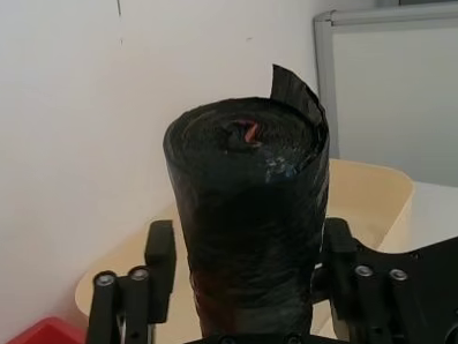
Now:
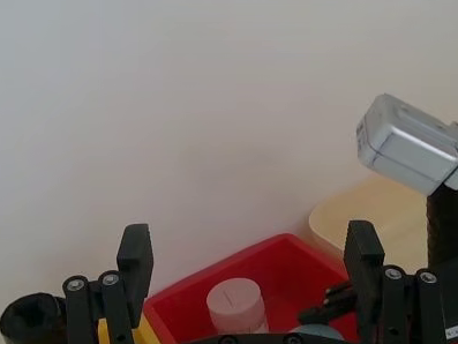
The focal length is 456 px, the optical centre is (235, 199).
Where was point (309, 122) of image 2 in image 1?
[55, 184]
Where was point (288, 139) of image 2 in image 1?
[30, 207]
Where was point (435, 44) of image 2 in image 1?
[186, 81]
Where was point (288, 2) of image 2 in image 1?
out of view
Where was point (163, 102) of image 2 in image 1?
out of view
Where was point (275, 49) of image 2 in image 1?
out of view
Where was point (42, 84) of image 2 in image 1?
out of view
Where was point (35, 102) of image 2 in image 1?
out of view
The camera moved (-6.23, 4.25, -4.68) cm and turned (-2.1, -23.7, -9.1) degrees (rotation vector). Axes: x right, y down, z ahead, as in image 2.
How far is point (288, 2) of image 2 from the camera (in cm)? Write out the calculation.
Match in image 1: out of view, so can't triangulate
Estimated depth ≈ 44.2 cm
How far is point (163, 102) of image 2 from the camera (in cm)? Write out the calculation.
Match in image 1: out of view, so can't triangulate
Estimated depth ≈ 40.8 cm
